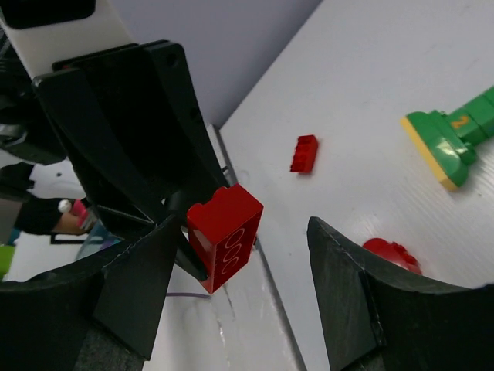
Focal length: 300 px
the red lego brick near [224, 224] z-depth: 14.0cm
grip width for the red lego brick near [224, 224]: 4.0cm
